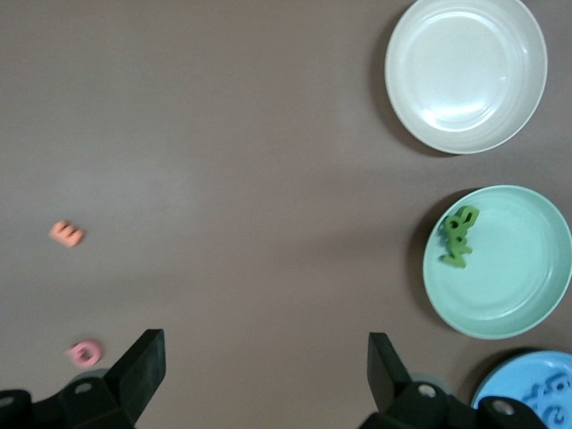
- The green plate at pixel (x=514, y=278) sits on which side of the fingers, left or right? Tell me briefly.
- Right.
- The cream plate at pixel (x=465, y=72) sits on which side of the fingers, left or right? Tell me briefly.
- Right.
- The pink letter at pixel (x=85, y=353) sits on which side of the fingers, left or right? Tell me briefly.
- Left.
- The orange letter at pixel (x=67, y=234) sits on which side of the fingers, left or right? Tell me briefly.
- Left.
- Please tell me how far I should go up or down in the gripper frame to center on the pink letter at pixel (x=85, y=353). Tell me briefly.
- Shift 13.7cm down.
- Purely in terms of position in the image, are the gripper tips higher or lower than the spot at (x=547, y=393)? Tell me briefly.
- The gripper tips are higher in the image.
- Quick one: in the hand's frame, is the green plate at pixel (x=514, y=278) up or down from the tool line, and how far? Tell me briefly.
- Shift 4.4cm down.
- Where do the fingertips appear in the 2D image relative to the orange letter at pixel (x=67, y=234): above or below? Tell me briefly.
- The fingertips appear below the orange letter at pixel (x=67, y=234) in the 2D image.
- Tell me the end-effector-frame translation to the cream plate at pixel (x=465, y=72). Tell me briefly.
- It's 23.1cm right, 22.1cm up and 28.8cm forward.
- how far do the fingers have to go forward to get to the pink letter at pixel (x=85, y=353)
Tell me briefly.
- Around 26.8cm to go.
